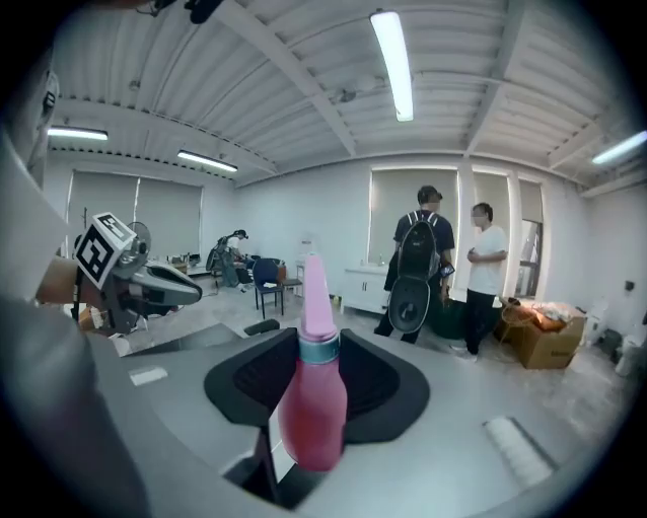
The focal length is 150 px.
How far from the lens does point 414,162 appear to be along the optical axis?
6.948ft

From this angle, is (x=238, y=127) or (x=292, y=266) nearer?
(x=238, y=127)

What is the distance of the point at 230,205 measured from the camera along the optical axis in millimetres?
4080

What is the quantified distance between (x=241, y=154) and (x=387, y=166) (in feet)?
8.88

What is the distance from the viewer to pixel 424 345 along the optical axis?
149.6 centimetres

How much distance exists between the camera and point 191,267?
3.40 m

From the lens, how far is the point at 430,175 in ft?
6.83

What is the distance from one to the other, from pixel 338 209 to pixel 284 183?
4.974 ft

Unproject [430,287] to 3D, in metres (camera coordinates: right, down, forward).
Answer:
(0.841, 0.226, 1.057)

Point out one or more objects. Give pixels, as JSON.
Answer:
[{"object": "bottle", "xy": [313, 405]}]

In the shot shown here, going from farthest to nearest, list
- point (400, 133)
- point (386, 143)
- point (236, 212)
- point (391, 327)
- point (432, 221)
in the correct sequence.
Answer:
point (236, 212), point (386, 143), point (400, 133), point (391, 327), point (432, 221)

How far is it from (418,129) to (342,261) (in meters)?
2.48

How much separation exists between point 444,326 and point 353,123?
304.0 cm

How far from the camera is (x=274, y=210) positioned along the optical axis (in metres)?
3.46

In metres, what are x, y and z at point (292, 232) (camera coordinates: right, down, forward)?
(-0.674, -0.575, 3.268)

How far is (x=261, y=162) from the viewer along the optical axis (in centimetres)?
275.6

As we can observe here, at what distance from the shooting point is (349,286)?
226.5cm

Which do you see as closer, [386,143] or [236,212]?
[386,143]
